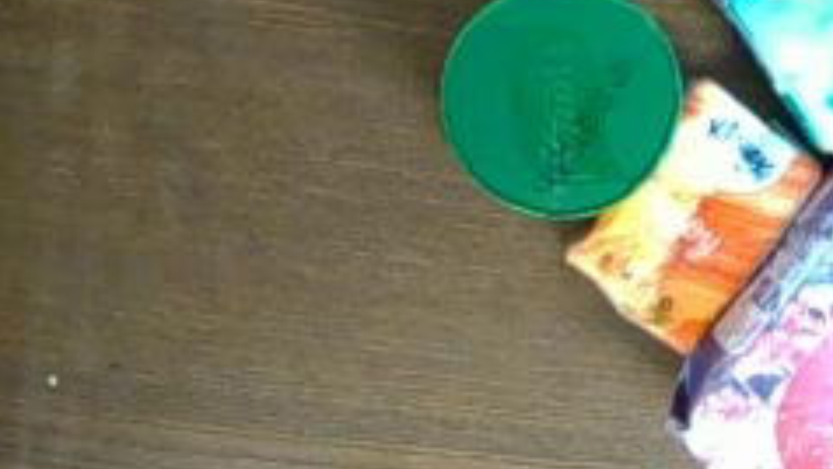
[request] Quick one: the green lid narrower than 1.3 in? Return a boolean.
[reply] False
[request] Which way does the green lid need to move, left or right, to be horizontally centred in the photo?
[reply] Left
